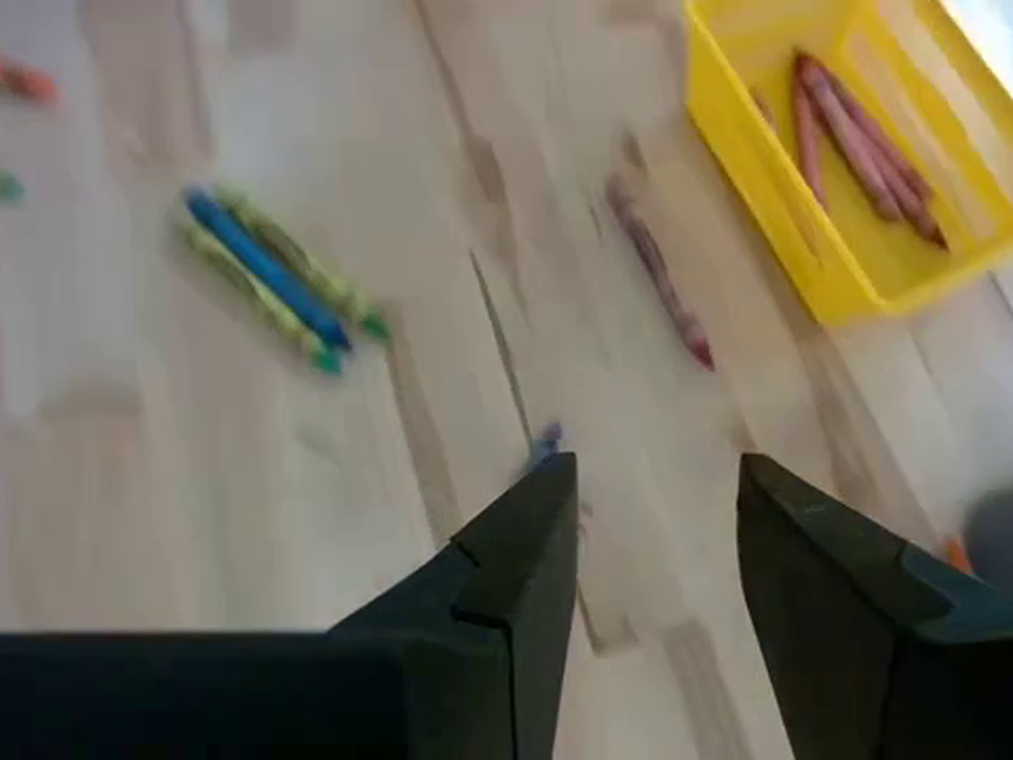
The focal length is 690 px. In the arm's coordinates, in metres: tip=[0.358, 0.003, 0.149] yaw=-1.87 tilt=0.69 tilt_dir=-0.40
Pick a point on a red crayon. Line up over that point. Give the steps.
Red crayon: at (617, 191)
Spot straight below the gripper: (599, 559)
Offset right in the image ≈ 0.006 m
Offset up in the image ≈ 0.158 m
Image right, in the arm's axes = (cos(yaw), sin(yaw)) = (cos(-1.87), sin(-1.87)) = (-0.295, -0.956)
Image up, in the arm's axes = (-sin(yaw), cos(yaw)) = (0.956, -0.295)
Move = offset right × image right + offset up × image up = 0.006 × (-0.295, -0.956) + 0.158 × (0.956, -0.295) = (0.149, -0.052) m
Target = tip + move = (0.358, 0.003) + (0.149, -0.052) = (0.507, -0.049) m
Length of the move = √(0.149² + (-0.052)²) = 0.158 m
Lined up to begin with (within 0.02 m)? 0.158 ≥ 0.02, so no
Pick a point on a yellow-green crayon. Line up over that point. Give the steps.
Yellow-green crayon: at (345, 298)
Spot straight below the gripper: (599, 559)
Offset right in the image ≈ -0.102 m
Offset up in the image ≈ 0.098 m
Image right, in the arm's axes = (cos(yaw), sin(yaw)) = (cos(-1.87), sin(-1.87)) = (-0.295, -0.956)
Image up, in the arm's axes = (-sin(yaw), cos(yaw)) = (0.956, -0.295)
Move = offset right × image right + offset up × image up = -0.102 × (-0.295, -0.956) + 0.098 × (0.956, -0.295) = (0.124, 0.069) m
Target = tip + move = (0.358, 0.003) + (0.124, 0.069) = (0.482, 0.072) m
Length of the move = √(0.124² + 0.069²) = 0.142 m
Lined up to begin with (within 0.02 m)? 0.142 ≥ 0.02, so no
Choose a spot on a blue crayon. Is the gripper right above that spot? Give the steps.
Blue crayon: at (279, 281)
Spot straight below the gripper: (599, 559)
Offset right in the image ≈ -0.127 m
Offset up in the image ≈ 0.102 m
Image right, in the arm's axes = (cos(yaw), sin(yaw)) = (cos(-1.87), sin(-1.87)) = (-0.295, -0.956)
Image up, in the arm's axes = (-sin(yaw), cos(yaw)) = (0.956, -0.295)
Move = offset right × image right + offset up × image up = -0.127 × (-0.295, -0.956) + 0.102 × (0.956, -0.295) = (0.135, 0.091) m
Target = tip + move = (0.358, 0.003) + (0.135, 0.091) = (0.493, 0.094) m
Length of the move = √(0.135² + 0.091²) = 0.163 m
Lined up (within 0.02 m)? 0.163 ≥ 0.02, so no
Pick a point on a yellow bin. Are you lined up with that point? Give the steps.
Yellow bin: at (1005, 188)
Spot straight below the gripper: (599, 559)
Offset right in the image ≈ 0.171 m
Offset up in the image ≈ 0.153 m
Image right, in the arm's axes = (cos(yaw), sin(yaw)) = (cos(-1.87), sin(-1.87)) = (-0.295, -0.956)
Image up, in the arm's axes = (-sin(yaw), cos(yaw)) = (0.956, -0.295)
Move = offset right × image right + offset up × image up = 0.171 × (-0.295, -0.956) + 0.153 × (0.956, -0.295) = (0.096, -0.209) m
Target = tip + move = (0.358, 0.003) + (0.096, -0.209) = (0.454, -0.206) m
Length of the move = √(0.096² + (-0.209)²) = 0.230 m
Lined up (within 0.02 m)? 0.230 ≥ 0.02, so no
